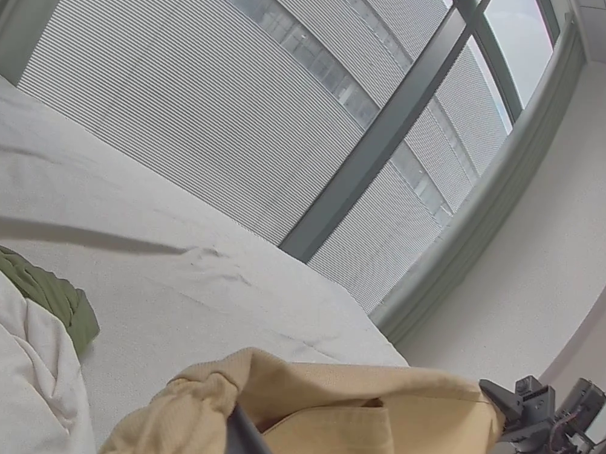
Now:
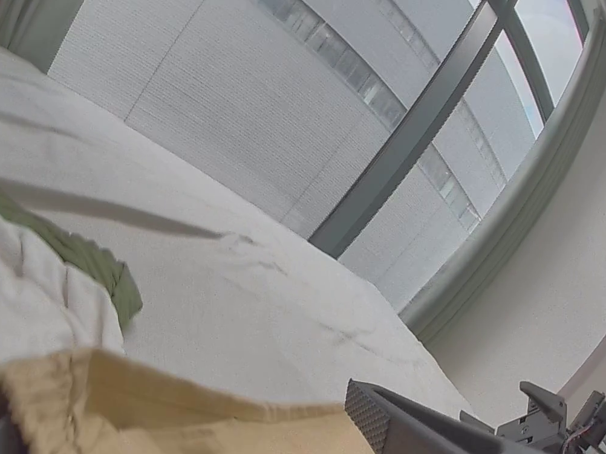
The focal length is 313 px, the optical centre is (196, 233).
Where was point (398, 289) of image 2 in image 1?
[371, 288]
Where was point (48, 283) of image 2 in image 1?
[10, 319]
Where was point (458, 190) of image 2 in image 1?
[432, 188]
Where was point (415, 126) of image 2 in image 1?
[387, 126]
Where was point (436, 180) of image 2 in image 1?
[410, 179]
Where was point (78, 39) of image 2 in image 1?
[48, 51]
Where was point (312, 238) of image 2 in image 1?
[283, 242]
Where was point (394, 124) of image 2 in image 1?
[367, 125]
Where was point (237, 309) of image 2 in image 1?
[195, 325]
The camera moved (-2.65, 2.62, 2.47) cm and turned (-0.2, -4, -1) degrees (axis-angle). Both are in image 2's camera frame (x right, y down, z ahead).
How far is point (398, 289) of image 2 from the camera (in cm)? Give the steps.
Match in image 1: (371, 288)
Lens distortion: too large to triangulate
Depth ~ 153.2 cm
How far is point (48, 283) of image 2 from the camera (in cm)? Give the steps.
Match in image 1: (10, 319)
Lens distortion: too large to triangulate
Depth ~ 17.9 cm
